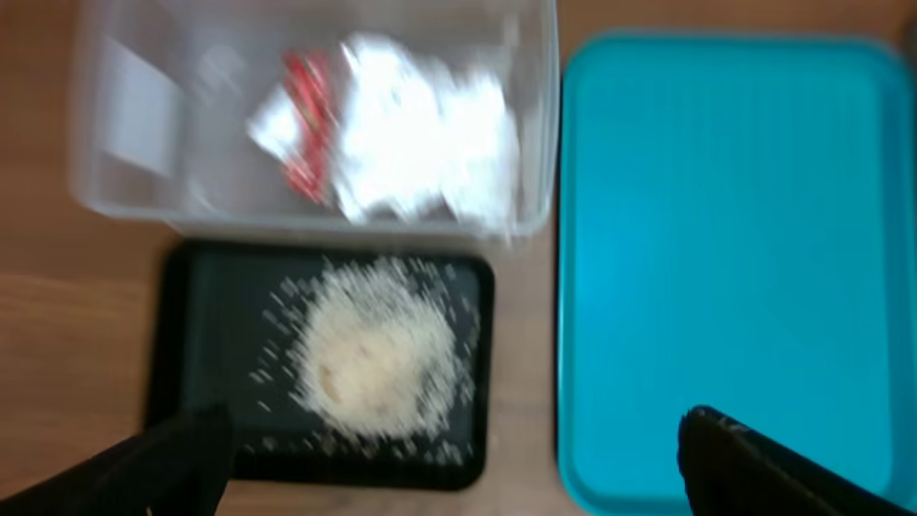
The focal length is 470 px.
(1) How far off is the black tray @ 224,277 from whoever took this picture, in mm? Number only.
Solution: 406
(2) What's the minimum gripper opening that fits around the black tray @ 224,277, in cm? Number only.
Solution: 19.6
